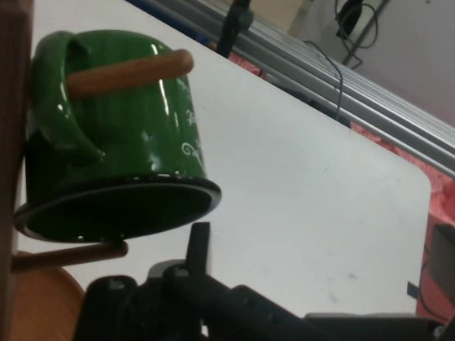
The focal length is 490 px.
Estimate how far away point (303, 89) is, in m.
0.922
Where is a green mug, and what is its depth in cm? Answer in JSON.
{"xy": [115, 171], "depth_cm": 19.7}
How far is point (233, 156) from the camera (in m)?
0.599
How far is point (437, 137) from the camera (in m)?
0.902
